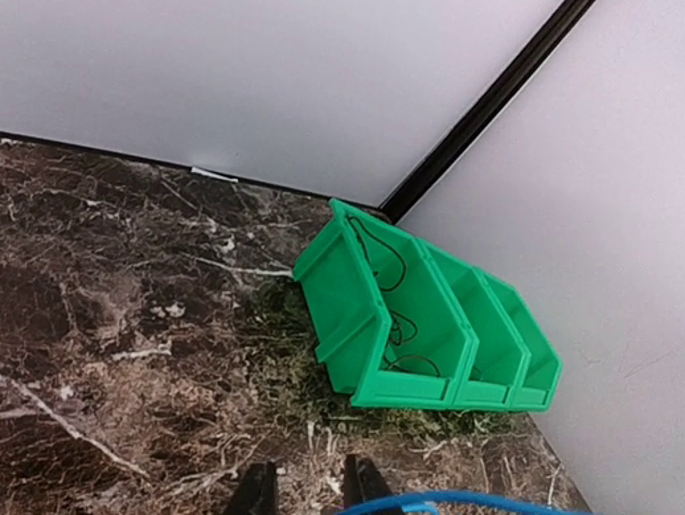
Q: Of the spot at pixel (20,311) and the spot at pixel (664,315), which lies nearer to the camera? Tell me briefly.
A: That would be the spot at pixel (20,311).
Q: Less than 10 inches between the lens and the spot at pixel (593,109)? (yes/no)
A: No
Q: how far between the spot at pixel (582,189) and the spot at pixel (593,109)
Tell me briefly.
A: About 5.0 inches, straight-line.
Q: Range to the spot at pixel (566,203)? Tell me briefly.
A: Somewhere near 24.6 inches.
